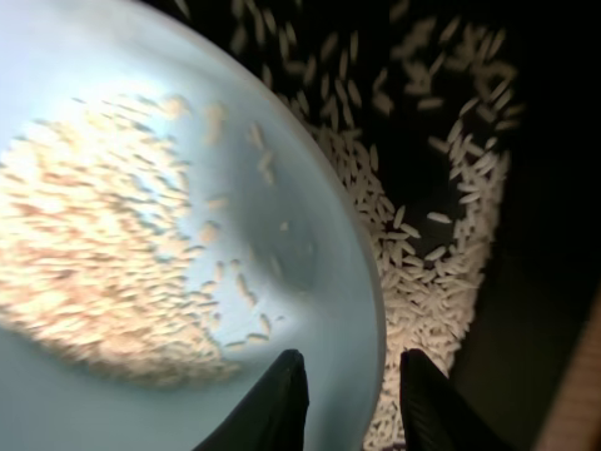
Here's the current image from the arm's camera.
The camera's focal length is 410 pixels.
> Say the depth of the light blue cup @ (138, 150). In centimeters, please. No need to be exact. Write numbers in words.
Eleven centimetres.
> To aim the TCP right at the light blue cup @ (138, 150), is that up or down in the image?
Up.
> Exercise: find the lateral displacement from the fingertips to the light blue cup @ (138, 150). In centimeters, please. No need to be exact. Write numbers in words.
Left by six centimetres.
